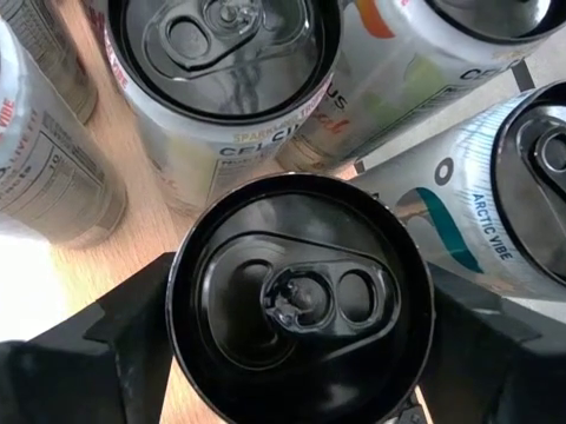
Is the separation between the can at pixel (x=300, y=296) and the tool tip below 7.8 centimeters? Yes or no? Yes.
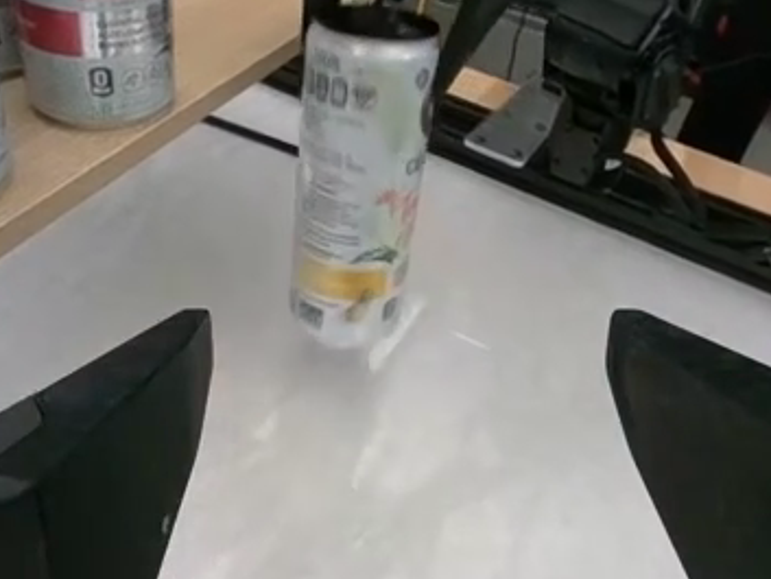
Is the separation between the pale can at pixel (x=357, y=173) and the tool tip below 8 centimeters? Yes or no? No.
